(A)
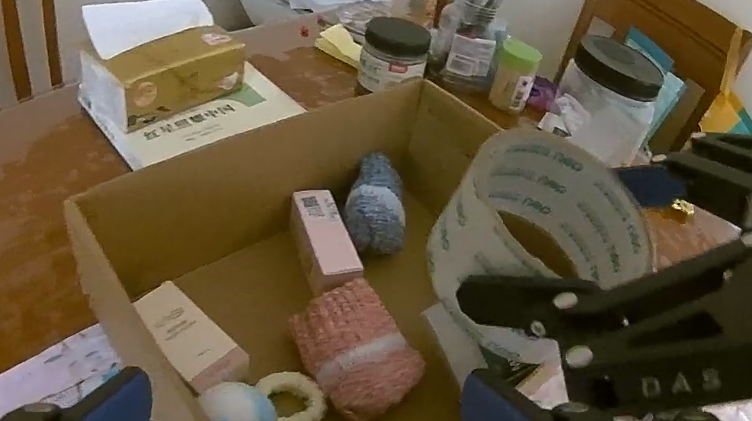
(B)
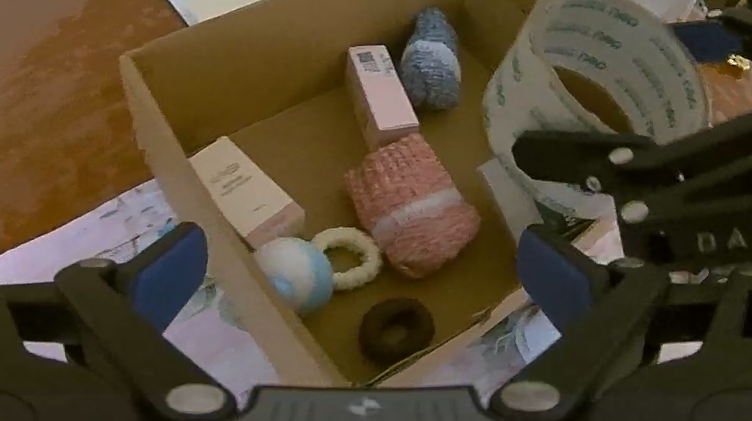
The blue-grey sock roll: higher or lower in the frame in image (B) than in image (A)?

higher

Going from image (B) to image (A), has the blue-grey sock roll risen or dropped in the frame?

dropped

